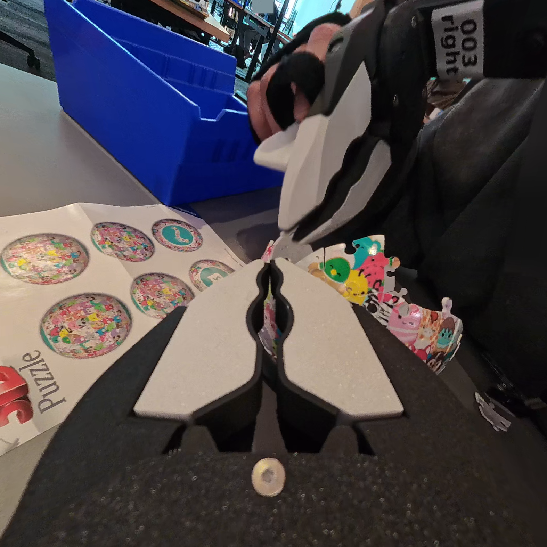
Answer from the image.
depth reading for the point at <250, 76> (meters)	4.262
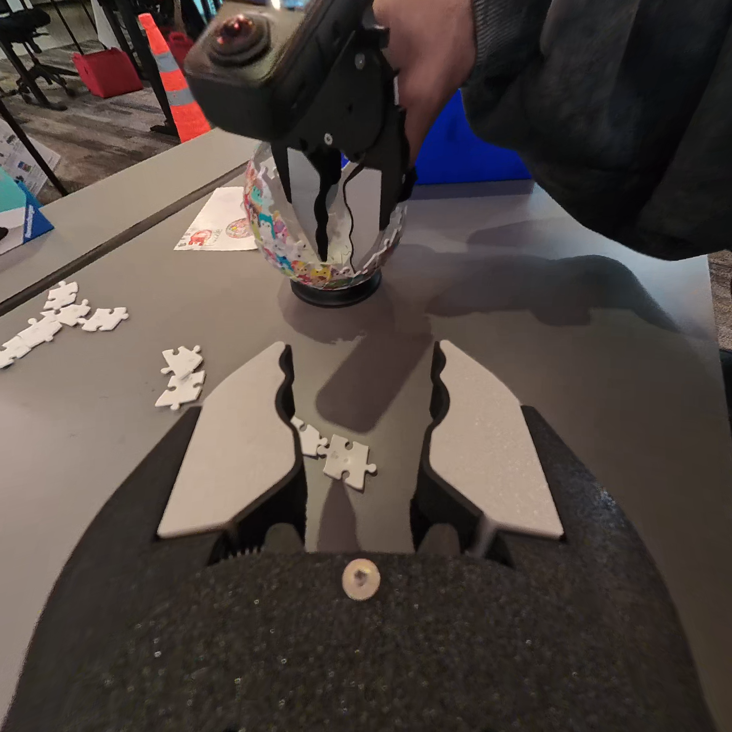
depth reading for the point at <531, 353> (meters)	0.249
